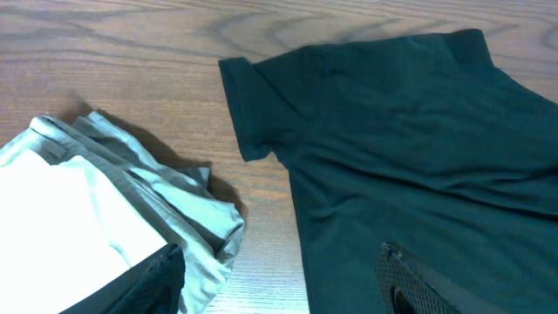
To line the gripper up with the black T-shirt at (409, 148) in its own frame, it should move 18.4 centimetres right and 9.5 centimetres down.
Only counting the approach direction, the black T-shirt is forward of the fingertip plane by 29.8 centimetres.
